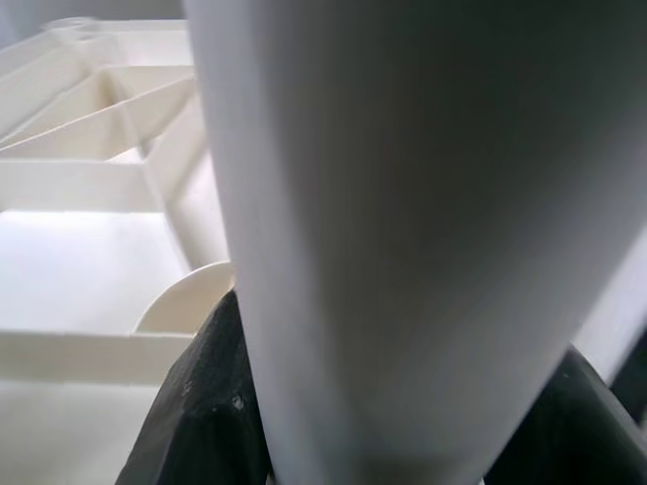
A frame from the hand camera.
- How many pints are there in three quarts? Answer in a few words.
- Six pints
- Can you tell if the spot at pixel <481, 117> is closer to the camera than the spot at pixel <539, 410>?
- yep
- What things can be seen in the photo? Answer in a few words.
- Smooth grey object, black gripper fingers, divided white tray
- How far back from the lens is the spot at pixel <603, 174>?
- around 47 millimetres
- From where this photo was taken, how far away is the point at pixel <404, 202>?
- around 46 millimetres
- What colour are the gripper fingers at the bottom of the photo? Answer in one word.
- Black
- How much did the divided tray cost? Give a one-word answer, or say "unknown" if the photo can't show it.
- Unknown
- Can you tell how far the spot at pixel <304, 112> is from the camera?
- around 47 millimetres
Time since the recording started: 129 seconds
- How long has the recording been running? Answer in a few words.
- 129 seconds
